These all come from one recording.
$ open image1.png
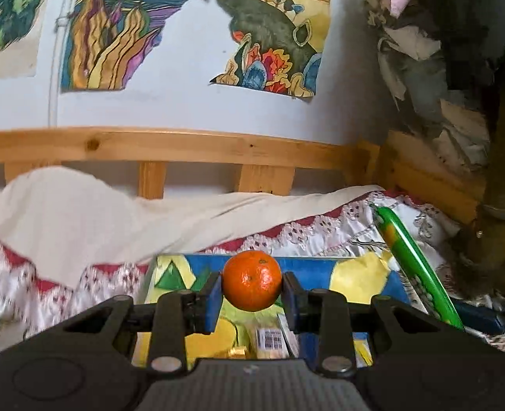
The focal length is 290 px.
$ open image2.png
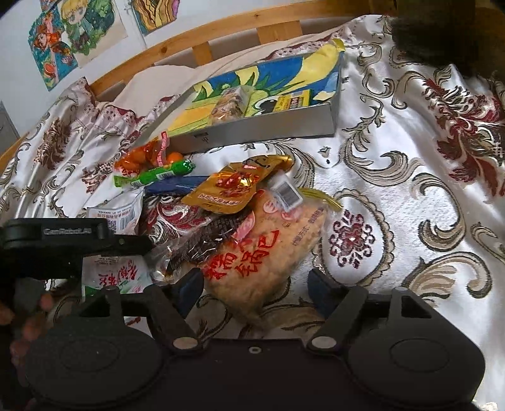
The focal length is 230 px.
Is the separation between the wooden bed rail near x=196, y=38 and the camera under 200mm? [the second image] No
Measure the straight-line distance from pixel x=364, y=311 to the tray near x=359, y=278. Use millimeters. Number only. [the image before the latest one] 350
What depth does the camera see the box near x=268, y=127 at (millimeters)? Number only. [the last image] 245
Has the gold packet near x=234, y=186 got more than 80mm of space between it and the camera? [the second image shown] Yes
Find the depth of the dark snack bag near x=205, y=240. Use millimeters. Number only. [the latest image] 174
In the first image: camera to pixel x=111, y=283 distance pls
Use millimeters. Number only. 336
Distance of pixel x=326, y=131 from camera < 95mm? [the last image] No
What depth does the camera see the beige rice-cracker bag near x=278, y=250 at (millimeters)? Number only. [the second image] 152
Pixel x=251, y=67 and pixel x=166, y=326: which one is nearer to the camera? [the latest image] pixel x=166, y=326
